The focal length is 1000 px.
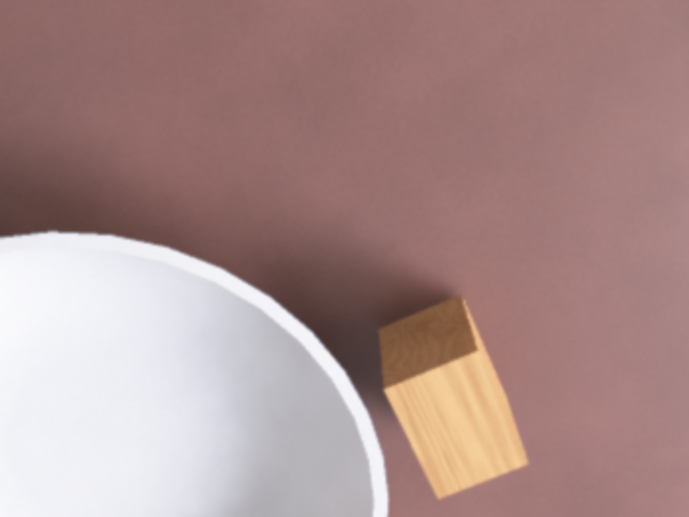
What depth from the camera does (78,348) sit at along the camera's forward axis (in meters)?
0.236

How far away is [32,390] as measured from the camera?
0.787 ft

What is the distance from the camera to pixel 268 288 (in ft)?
0.774

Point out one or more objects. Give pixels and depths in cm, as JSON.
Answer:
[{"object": "bowl", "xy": [88, 478], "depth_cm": 24.8}, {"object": "block", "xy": [448, 398], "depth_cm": 21.0}]

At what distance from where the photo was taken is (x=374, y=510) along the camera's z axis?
22.2 centimetres

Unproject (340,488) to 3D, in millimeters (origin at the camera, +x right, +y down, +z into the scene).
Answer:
(-1, 54, 233)

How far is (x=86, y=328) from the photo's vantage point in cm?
23.5

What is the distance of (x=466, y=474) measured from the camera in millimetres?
216

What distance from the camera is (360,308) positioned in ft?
0.780

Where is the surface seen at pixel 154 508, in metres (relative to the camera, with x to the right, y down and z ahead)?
(-0.048, 0.063, 0.251)

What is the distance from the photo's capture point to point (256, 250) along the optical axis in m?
0.233
